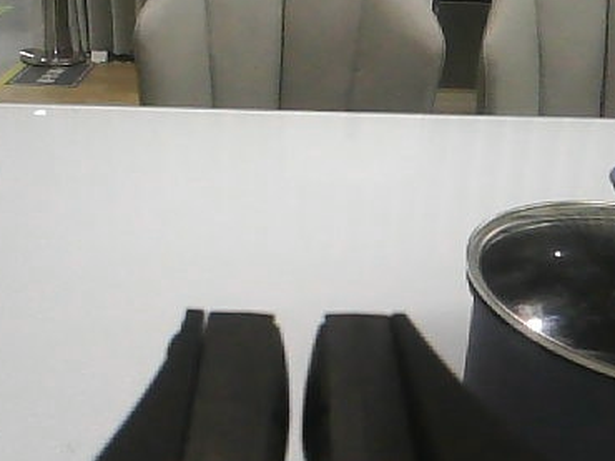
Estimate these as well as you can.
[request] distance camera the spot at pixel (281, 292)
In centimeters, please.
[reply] 52.8 cm
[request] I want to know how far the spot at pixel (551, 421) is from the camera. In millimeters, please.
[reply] 334 mm
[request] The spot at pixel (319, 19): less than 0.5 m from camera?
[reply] nope
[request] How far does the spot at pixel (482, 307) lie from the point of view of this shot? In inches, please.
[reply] 14.0 in
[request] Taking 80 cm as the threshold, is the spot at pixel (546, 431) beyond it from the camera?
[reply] nope
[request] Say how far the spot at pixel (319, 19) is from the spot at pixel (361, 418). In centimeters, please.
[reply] 126.9 cm
